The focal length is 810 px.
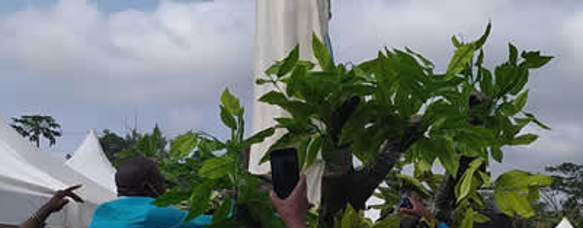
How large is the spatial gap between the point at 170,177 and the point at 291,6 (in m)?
1.59

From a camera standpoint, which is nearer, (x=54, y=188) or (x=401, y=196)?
(x=401, y=196)

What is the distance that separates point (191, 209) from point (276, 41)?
2.01 m

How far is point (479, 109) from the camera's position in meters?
2.82

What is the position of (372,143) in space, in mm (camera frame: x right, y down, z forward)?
(275, 98, 2716)

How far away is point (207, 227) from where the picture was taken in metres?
2.94

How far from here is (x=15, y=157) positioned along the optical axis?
1168 cm

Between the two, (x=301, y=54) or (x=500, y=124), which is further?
(x=301, y=54)

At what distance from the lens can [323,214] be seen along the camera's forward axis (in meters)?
2.95

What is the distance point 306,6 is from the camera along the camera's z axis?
464 cm

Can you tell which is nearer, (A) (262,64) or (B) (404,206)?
(B) (404,206)

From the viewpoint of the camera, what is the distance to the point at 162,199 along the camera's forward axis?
9.05 feet

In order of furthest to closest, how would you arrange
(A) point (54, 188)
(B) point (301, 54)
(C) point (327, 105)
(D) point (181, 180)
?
(A) point (54, 188) → (B) point (301, 54) → (D) point (181, 180) → (C) point (327, 105)

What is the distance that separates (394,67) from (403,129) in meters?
0.22

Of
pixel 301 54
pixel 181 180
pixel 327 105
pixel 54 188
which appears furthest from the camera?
pixel 54 188

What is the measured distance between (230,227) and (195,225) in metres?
0.17

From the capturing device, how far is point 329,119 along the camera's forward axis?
2.69 m

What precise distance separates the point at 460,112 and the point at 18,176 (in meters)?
9.26

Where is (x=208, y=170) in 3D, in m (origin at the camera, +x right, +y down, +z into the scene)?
(-0.28, 0.19, 2.77)

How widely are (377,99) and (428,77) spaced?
0.59ft

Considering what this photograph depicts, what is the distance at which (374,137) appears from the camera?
8.87ft

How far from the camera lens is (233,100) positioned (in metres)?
2.97

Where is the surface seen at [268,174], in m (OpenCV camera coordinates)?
(-0.09, 0.23, 3.05)
